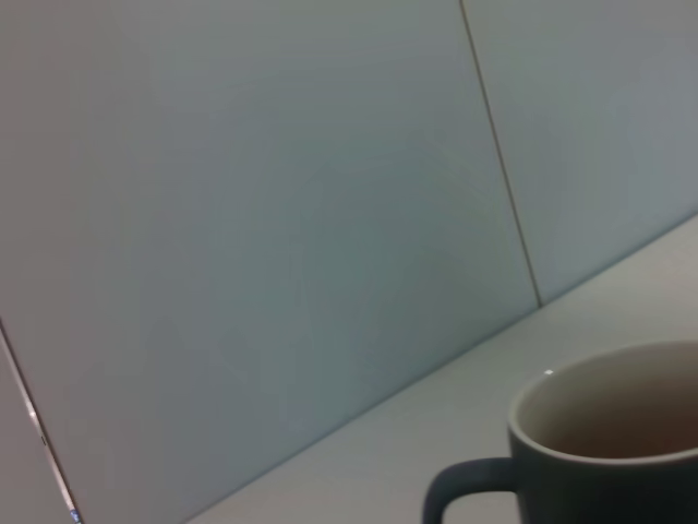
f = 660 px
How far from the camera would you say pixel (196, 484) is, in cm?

~45.2 cm

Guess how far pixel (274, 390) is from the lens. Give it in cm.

~48.1 cm

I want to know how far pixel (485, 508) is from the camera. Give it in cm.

~33.6 cm

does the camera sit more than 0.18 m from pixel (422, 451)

yes

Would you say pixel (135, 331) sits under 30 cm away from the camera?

no

